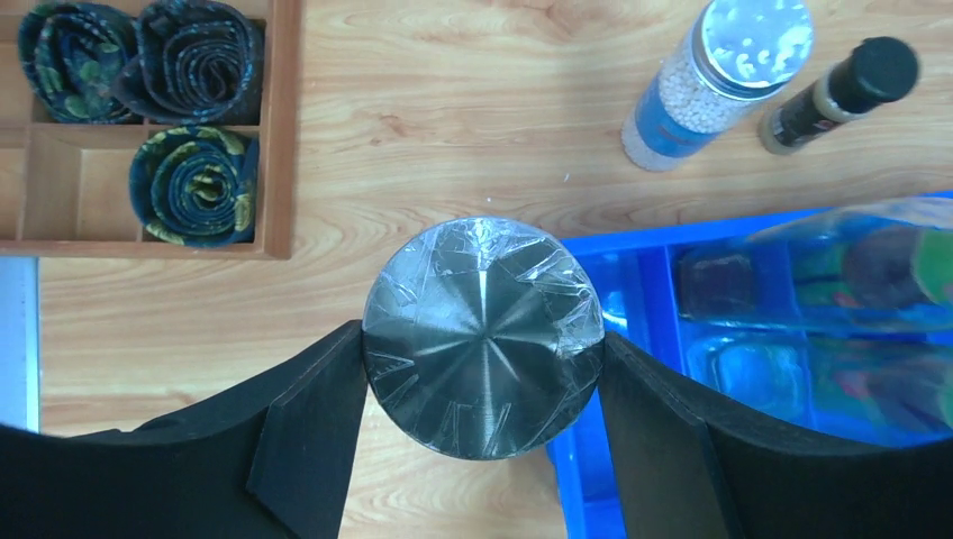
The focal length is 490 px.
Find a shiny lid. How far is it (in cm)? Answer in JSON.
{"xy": [484, 334], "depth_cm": 13.4}
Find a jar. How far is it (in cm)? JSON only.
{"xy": [743, 53], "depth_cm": 24.0}
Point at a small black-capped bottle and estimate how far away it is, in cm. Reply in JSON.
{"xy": [871, 79], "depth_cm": 28.6}
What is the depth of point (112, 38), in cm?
32.2
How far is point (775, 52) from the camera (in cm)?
24.0
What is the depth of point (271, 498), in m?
0.077
